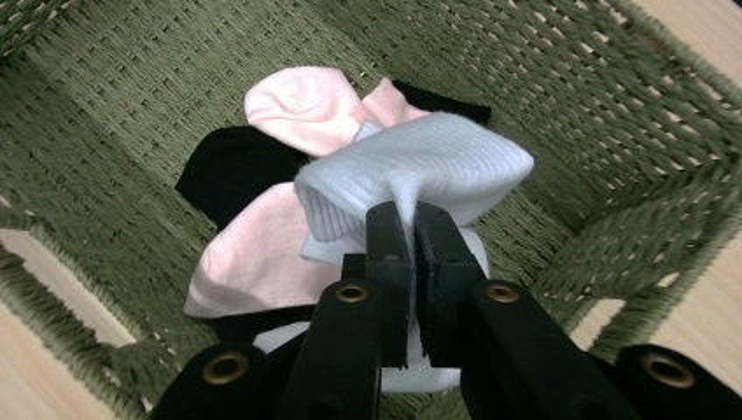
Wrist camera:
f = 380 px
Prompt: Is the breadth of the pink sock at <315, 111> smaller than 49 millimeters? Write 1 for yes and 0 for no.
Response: 0

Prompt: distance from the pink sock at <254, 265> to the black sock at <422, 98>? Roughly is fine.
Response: 155 millimeters.

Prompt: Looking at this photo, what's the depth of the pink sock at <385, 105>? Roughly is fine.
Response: 247 millimeters.

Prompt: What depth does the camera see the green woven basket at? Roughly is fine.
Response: 235 millimeters.

